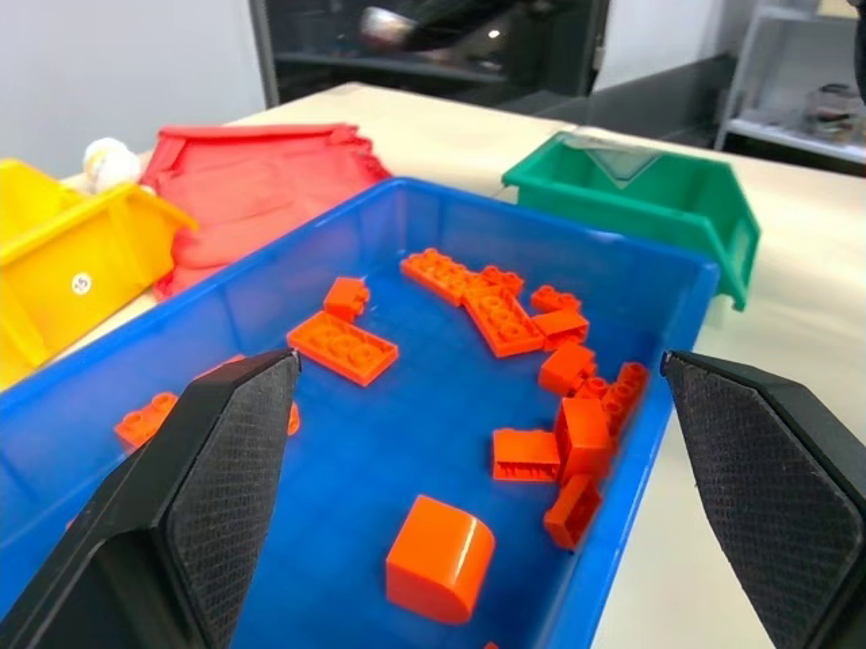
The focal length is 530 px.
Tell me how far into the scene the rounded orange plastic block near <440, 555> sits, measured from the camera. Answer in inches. 7.5
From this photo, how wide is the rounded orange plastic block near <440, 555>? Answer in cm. 3.5
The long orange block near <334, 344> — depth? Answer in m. 0.312
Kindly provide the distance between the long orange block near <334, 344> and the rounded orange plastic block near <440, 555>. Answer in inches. 6.0
